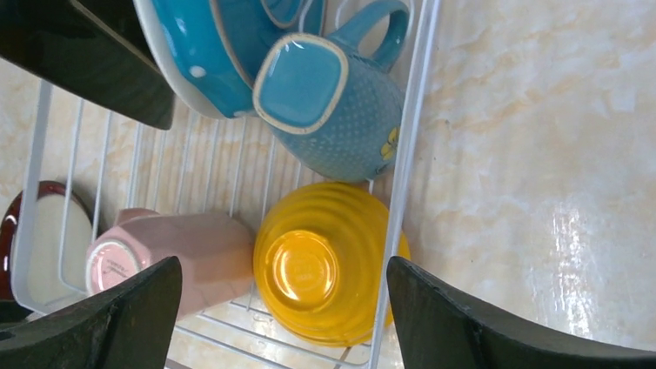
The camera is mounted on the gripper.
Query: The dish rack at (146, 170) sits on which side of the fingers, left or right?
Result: Left.
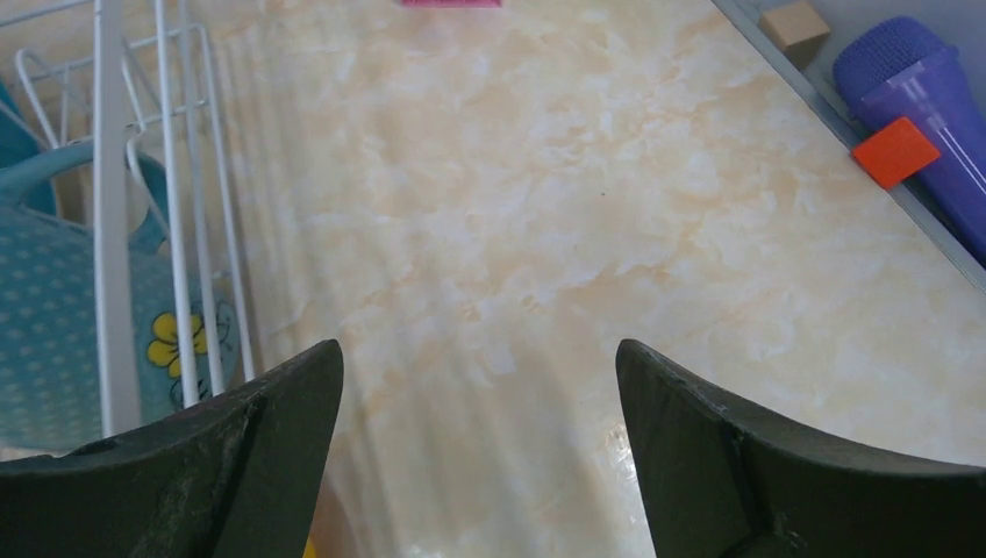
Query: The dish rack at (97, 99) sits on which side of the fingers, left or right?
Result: Left.
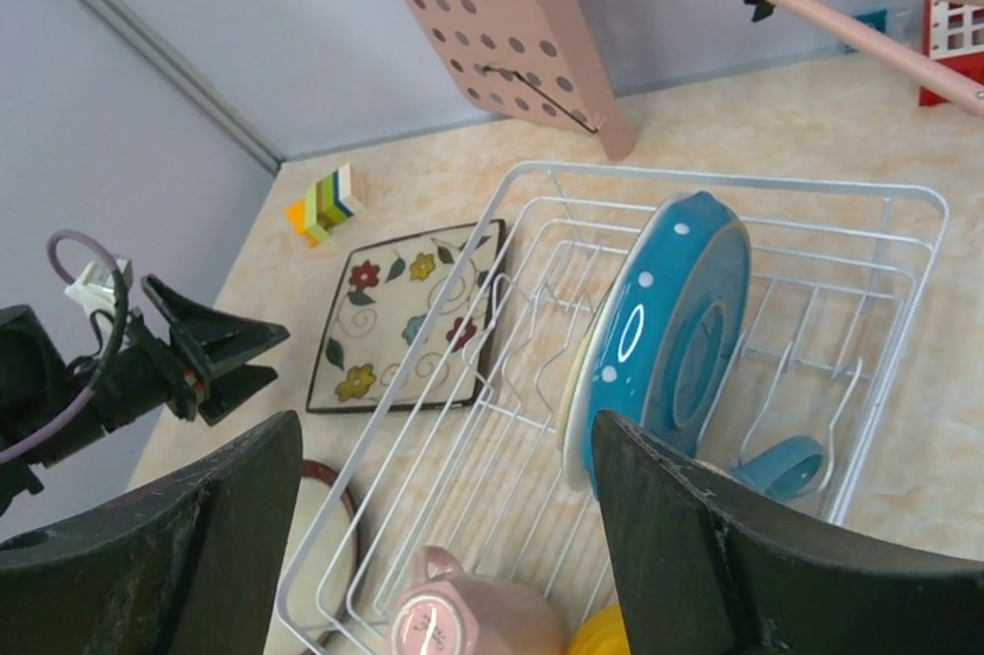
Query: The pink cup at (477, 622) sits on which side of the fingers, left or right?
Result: Right.
